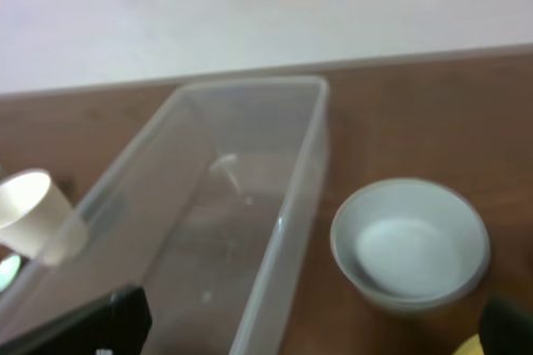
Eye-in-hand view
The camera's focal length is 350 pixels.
- When the gripper slides sideways to push the cream-coloured cup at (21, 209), which side of the gripper trails, left or right, from the camera's view?
- Right
- To get the cream-coloured cup closer to the gripper, should someone slide it right or left in the camera image?
- Right
